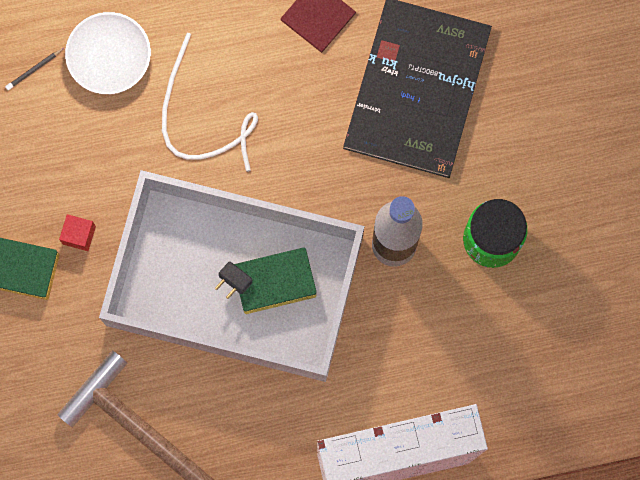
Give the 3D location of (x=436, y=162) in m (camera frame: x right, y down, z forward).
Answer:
(0.156, -0.104, 2.322)

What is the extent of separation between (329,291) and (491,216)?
0.791ft

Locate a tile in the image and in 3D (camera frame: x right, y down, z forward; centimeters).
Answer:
(318, 20), at (-0.2, -29.9, 236.6)

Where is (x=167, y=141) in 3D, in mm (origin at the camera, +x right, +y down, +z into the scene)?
(-205, -133, 2337)

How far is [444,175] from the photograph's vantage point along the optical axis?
233.4cm

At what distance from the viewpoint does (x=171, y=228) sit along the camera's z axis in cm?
231.8

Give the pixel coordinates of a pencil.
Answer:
(32, 69)

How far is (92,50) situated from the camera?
7.754 ft

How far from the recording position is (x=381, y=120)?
2333 mm

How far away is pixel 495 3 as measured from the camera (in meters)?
2.38

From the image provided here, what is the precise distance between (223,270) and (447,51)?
1.408ft

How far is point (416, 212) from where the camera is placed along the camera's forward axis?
2167mm

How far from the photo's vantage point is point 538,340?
2292 mm

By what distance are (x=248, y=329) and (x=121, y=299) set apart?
173 mm

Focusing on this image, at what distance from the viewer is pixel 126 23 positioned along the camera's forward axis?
7.713ft

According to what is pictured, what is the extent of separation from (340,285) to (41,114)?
46.7cm
